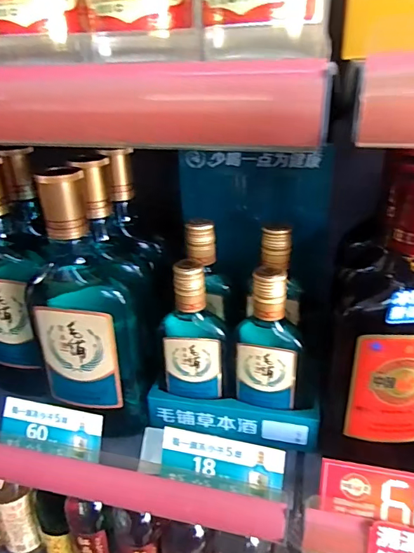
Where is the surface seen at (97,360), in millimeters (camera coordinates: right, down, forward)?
(-96, 74, 378)

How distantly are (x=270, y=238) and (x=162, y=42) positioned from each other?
18.4 centimetres

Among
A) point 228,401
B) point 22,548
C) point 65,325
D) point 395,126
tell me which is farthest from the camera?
point 22,548

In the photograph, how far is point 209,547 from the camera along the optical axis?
497 mm

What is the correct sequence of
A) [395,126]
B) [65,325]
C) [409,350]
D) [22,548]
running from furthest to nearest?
[22,548] → [65,325] → [409,350] → [395,126]

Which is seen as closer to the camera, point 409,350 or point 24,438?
point 409,350

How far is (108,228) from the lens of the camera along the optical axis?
40.3 centimetres

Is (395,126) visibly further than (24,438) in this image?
No

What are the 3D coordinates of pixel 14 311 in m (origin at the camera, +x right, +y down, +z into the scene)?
(-0.192, 0.035, 0.427)

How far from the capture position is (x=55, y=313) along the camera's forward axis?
363 mm

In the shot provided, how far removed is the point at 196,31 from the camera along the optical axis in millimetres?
268

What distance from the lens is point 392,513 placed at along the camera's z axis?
0.336 m

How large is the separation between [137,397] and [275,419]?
130mm

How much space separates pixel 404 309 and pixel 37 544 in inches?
24.38

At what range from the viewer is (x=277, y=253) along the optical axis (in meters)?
0.390

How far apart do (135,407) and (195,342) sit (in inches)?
3.48

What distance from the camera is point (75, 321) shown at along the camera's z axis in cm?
36.1

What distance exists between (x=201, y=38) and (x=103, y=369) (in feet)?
0.894

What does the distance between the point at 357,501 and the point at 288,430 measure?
0.079 metres

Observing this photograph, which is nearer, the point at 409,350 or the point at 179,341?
the point at 409,350

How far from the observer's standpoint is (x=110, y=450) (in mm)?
400

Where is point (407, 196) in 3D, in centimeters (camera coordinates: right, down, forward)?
(13.4, -5.4, 28.7)

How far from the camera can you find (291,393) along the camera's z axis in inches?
15.20
